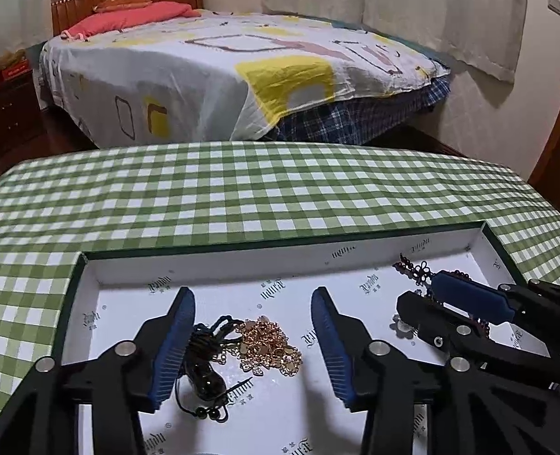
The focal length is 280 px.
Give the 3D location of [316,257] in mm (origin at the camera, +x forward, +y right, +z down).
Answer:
(192, 25, 20)

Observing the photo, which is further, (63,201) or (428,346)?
(63,201)

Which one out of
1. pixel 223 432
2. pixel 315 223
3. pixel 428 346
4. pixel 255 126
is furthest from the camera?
pixel 255 126

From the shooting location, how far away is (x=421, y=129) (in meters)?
1.502

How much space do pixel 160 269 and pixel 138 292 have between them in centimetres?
2.5

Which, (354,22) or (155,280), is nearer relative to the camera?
(155,280)

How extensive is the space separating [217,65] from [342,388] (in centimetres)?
41.6

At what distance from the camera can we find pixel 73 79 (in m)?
0.794

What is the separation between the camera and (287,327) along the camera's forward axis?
6.68 inches

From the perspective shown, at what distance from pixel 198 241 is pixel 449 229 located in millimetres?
208

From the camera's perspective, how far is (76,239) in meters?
0.203

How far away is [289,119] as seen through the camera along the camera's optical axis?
43.5 centimetres

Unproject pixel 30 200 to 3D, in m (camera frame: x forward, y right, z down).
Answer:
(0.249, -0.308, -0.034)

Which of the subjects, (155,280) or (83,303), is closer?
(83,303)

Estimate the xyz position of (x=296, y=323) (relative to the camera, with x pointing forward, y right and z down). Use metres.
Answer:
(0.173, 0.011, 0.061)

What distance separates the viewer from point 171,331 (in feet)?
0.280

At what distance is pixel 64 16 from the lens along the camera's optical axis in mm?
1125

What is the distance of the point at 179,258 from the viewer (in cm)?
16.9

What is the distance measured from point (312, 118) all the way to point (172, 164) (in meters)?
0.280

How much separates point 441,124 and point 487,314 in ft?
5.478

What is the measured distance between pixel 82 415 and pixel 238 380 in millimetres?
98

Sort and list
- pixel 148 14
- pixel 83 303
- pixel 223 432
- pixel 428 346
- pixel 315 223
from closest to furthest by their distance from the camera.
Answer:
pixel 223 432
pixel 83 303
pixel 428 346
pixel 315 223
pixel 148 14

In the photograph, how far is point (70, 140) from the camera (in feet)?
4.143
